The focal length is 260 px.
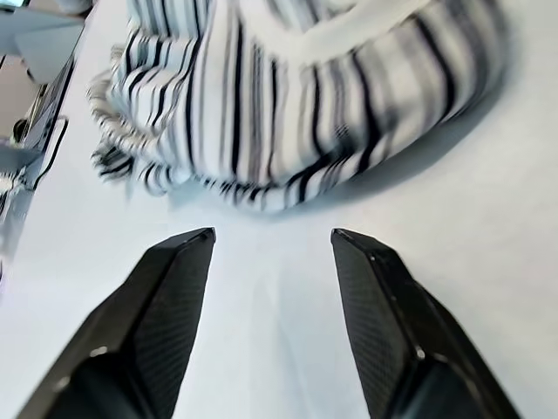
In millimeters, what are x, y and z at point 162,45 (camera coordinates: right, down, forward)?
(-79, -118, 176)

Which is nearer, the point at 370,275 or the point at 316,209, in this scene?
the point at 370,275

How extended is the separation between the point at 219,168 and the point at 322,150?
5.4 centimetres

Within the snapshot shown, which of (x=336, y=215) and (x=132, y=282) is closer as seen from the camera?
(x=132, y=282)

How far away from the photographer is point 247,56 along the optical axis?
125 millimetres

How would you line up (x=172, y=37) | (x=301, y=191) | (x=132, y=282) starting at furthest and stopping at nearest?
(x=172, y=37)
(x=301, y=191)
(x=132, y=282)

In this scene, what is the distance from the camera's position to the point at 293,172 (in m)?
0.118

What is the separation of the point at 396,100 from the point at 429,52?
0.018 meters

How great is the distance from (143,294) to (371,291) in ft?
0.176

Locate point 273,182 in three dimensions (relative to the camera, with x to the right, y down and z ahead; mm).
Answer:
(-4, -20, 126)

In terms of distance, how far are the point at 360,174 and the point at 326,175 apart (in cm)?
1.5

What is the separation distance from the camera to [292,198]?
12.2cm

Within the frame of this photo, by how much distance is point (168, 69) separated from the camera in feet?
0.579

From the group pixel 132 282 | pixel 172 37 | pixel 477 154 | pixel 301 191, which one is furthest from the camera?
pixel 172 37

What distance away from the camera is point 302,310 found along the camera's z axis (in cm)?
11.3

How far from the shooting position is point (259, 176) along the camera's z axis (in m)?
0.128

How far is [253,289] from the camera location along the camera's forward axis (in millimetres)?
129

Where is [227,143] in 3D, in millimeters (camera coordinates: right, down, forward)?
(-26, -39, 129)

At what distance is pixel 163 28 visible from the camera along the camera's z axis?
0.177m

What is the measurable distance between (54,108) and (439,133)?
0.754 m

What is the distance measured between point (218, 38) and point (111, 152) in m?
0.147

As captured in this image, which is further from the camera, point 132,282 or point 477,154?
point 477,154

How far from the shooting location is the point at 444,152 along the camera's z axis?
9.7 centimetres
